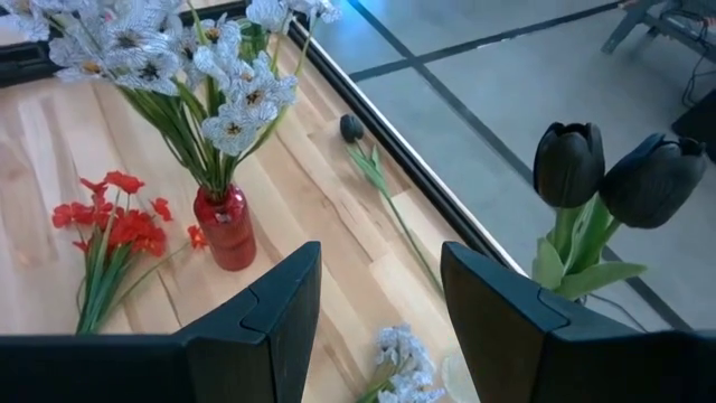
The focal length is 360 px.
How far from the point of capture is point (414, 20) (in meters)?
2.346

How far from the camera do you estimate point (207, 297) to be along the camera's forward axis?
416 millimetres

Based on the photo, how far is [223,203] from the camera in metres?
0.347

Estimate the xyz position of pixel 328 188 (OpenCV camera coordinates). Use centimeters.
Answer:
(-3.9, -1.3, 52.3)

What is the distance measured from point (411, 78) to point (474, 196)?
79.5 centimetres

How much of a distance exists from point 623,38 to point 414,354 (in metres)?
2.882

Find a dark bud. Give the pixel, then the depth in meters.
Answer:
(352, 128), 0.559 meters

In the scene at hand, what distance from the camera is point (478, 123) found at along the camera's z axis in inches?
74.08

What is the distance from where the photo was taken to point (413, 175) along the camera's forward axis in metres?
0.545

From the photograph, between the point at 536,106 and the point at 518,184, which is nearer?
the point at 518,184

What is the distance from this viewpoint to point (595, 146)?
18.3 centimetres

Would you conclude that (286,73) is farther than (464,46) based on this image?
No

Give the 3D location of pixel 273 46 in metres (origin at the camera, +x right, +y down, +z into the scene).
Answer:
(-0.156, -0.288, 0.689)

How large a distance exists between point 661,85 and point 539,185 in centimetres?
285.1

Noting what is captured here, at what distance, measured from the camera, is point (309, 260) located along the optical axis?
8.9 cm

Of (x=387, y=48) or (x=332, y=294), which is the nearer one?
(x=332, y=294)

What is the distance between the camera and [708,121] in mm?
1873

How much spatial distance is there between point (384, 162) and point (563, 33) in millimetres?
2614
